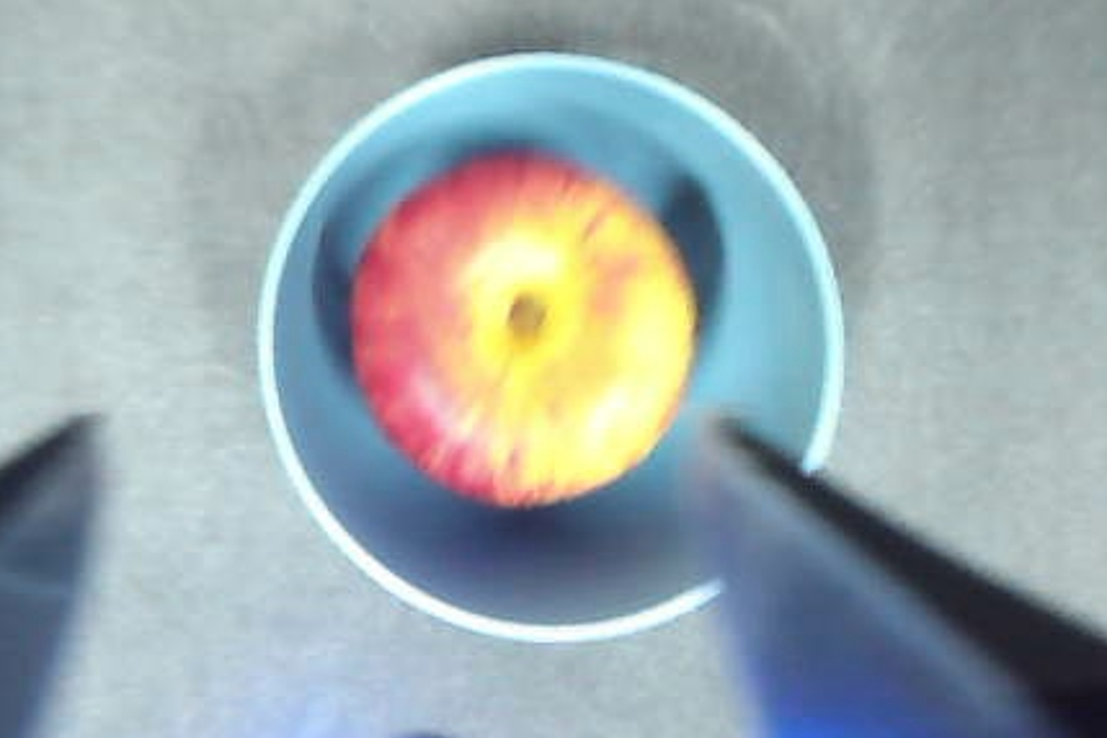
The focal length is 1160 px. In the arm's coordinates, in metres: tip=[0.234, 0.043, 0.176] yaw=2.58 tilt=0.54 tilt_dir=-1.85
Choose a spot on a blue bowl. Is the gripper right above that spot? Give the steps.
Blue bowl: pixel (599, 563)
Going straight down, the gripper lands at: (488, 422)
Gap right in the picture ≈ 0.022 m
Gap up in the picture ≈ -0.031 m
Picture right, in the arm's axes = (cos(yaw), sin(yaw)) = (cos(2.58), sin(2.58)) = (-0.846, 0.533)
Picture up, in the arm's axes = (-sin(yaw), cos(yaw)) = (-0.533, -0.846)
Move = gap right · picture right + gap up · picture up = 0.022 · (-0.846, 0.533) + (-0.031) · (-0.533, -0.846) = (-0.002, 0.038) m
New position = tip + move = (0.234, 0.043) + (-0.002, 0.038) = (0.232, 0.081) m
Length of the move = √((-0.002)² + 0.038²) = 0.038 m
Lined up (within 0.02 m)? 0.038 ≥ 0.02, so no
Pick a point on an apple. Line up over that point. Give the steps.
Apple: pixel (525, 310)
Going straight down, the gripper lands at: (488, 422)
Gap right in the picture ≈ 0.007 m
Gap up in the picture ≈ 0.022 m
Picture right, in the arm's axes = (cos(yaw), sin(yaw)) = (cos(2.58), sin(2.58)) = (-0.846, 0.533)
Picture up, in the arm's axes = (-sin(yaw), cos(yaw)) = (-0.533, -0.846)
Move = gap right · picture right + gap up · picture up = 0.007 · (-0.846, 0.533) + 0.022 · (-0.533, -0.846) = (-0.018, -0.015) m
New position = tip + move = (0.234, 0.043) + (-0.018, -0.015) = (0.216, 0.028) m
Length of the move = √((-0.018)² + (-0.015)²) = 0.023 m
Lined up to begin with (within 0.02 m)? 0.023 ≥ 0.02, so no
